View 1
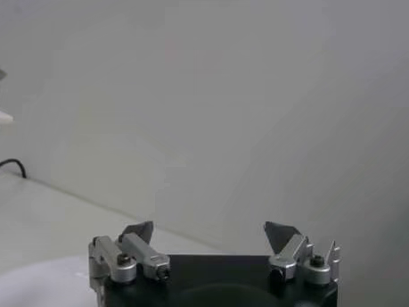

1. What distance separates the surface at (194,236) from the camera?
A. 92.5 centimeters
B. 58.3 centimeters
B
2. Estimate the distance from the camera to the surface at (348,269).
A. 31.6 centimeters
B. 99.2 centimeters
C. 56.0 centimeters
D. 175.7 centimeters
C
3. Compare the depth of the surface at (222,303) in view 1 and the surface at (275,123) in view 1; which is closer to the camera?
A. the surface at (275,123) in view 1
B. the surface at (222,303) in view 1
B
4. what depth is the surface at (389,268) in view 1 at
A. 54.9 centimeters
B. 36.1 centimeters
A
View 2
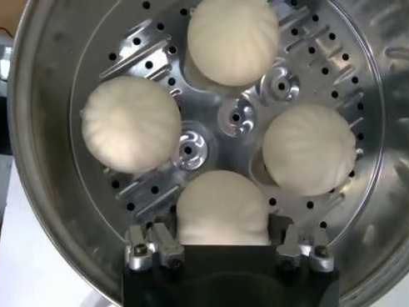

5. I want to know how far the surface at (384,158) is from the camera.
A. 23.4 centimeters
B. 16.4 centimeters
A
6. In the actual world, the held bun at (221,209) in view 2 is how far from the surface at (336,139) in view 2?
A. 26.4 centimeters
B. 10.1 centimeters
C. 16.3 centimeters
B
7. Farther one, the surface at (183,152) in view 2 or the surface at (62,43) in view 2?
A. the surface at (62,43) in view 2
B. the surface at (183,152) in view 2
B
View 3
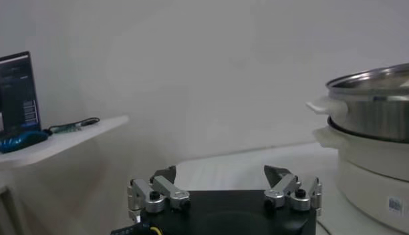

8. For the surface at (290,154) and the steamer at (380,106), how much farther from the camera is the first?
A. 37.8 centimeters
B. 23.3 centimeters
A
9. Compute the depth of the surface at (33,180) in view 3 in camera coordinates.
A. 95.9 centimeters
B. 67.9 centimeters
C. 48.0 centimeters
A
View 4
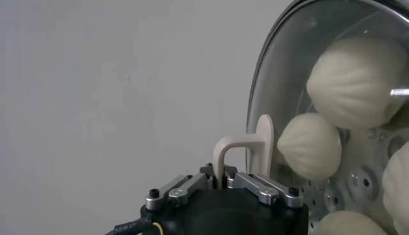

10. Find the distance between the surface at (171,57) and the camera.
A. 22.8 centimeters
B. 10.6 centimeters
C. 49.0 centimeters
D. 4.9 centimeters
C
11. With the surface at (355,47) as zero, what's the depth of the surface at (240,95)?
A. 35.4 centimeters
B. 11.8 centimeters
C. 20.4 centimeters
A
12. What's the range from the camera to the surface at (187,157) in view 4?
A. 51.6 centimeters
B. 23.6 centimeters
A
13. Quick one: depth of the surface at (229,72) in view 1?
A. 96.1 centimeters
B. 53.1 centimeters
B
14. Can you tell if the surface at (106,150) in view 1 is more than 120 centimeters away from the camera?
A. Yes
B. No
B
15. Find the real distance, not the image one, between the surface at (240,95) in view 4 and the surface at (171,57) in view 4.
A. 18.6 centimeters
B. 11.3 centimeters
A
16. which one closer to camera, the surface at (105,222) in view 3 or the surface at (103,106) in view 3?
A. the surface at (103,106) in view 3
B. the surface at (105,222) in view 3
A
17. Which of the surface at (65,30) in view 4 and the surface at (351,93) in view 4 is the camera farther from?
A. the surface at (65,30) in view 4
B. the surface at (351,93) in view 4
A
